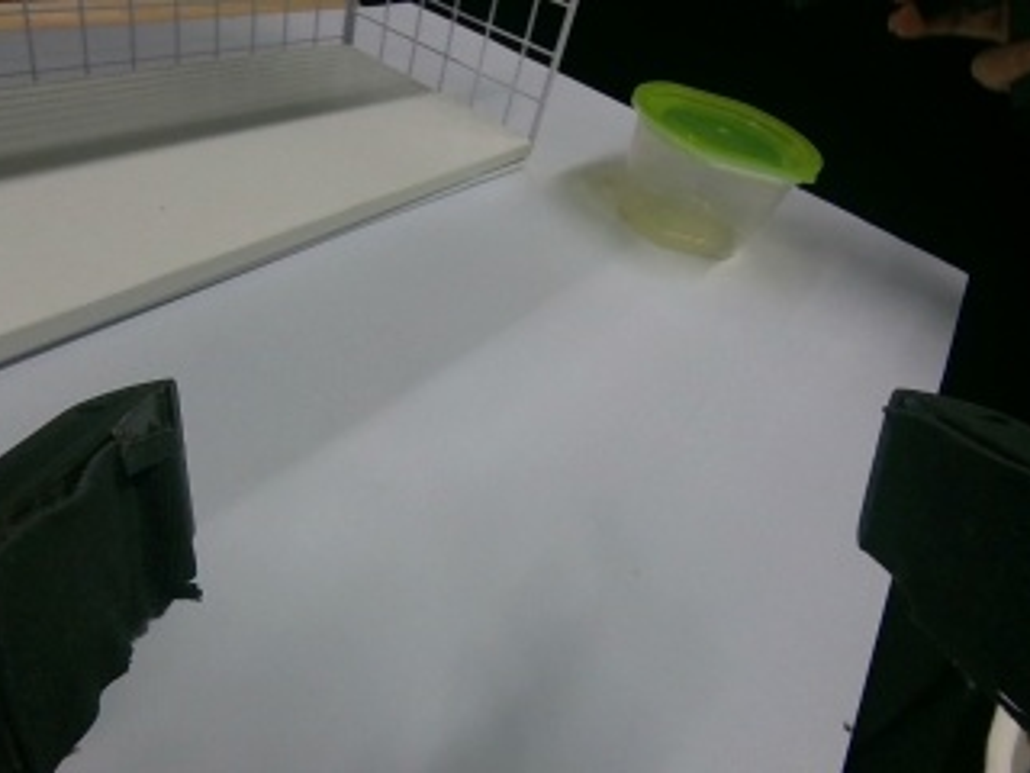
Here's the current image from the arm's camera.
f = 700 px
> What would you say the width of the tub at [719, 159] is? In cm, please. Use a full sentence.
The tub at [719, 159] measures 8.1 cm across.
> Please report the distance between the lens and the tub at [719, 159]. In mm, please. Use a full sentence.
The tub at [719, 159] lies at roughly 335 mm from the camera.
